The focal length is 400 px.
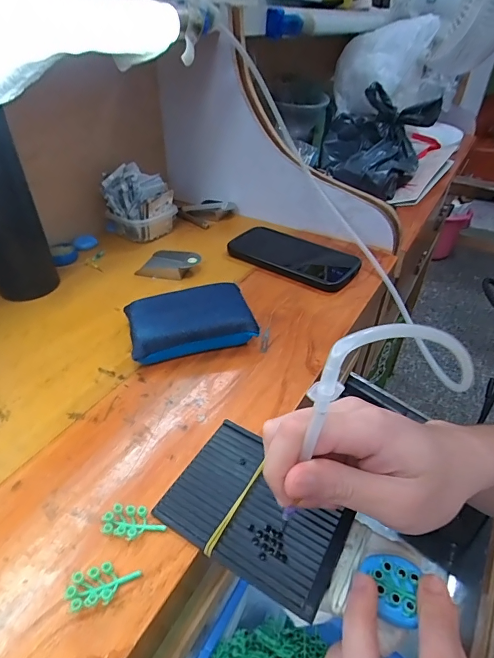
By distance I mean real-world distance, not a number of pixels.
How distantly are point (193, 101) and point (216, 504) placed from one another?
52.4 centimetres

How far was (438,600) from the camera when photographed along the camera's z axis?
0.197m

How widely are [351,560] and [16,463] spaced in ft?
0.758

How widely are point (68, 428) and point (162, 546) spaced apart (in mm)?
122

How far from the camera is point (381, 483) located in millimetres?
200

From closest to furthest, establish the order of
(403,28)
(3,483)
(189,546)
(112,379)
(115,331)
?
1. (189,546)
2. (3,483)
3. (112,379)
4. (115,331)
5. (403,28)

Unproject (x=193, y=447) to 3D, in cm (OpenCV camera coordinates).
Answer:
(-3.8, 8.5, 28.4)

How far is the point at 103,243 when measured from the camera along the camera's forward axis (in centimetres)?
53.7

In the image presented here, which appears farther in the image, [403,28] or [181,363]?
[403,28]

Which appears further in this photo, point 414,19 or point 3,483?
point 414,19

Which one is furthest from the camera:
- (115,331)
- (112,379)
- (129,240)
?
(129,240)

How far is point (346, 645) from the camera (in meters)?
0.181

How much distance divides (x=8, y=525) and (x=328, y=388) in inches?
8.52

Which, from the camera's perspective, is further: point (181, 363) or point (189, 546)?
point (181, 363)

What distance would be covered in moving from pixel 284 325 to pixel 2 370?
261 mm

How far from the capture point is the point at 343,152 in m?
0.710

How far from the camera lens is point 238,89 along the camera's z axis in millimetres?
506

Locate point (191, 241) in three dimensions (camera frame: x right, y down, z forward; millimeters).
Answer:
(-75, -119, 538)

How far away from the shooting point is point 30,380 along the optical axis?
1.115ft

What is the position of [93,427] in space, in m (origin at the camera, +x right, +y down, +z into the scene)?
(-0.116, 0.075, 0.300)

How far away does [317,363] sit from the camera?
1.164 ft

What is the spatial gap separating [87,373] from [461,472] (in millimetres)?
293

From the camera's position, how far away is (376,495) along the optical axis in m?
0.197
